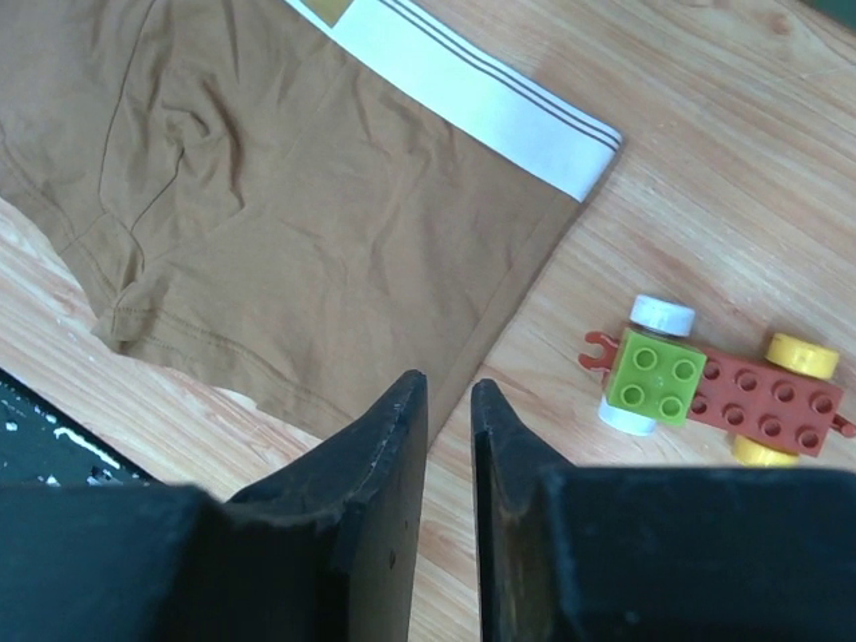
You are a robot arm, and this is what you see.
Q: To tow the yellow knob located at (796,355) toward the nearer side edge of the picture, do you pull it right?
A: yes
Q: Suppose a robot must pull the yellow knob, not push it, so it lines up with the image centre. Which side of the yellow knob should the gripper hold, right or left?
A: left
